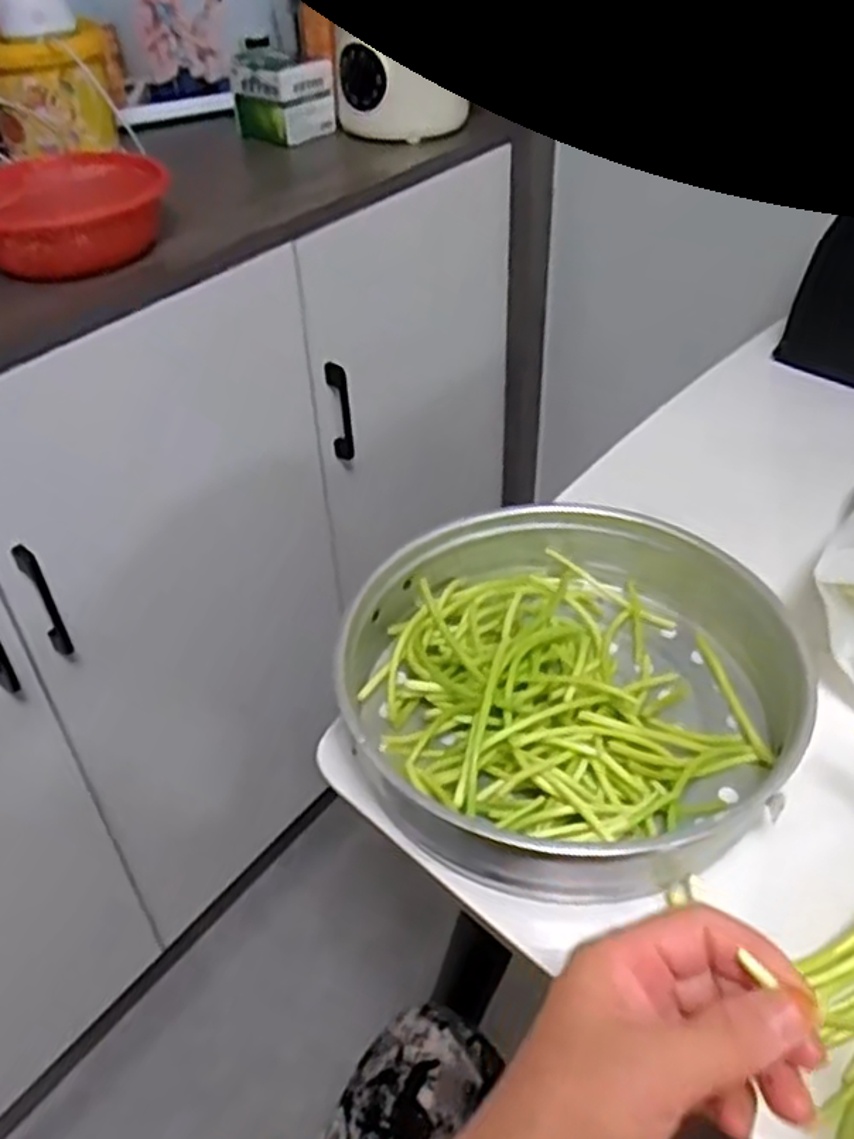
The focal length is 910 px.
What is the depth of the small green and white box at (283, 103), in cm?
104.0
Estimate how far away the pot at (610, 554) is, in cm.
55.4
